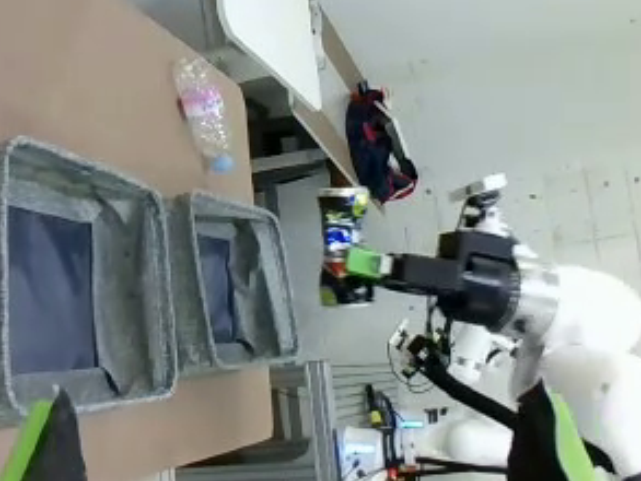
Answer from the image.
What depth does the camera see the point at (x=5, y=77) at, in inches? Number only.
28.2

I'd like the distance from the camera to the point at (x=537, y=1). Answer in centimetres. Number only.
306.5

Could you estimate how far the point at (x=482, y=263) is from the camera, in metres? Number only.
0.758

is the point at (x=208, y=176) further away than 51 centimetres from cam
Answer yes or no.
Yes

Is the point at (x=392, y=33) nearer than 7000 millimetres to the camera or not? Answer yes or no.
Yes

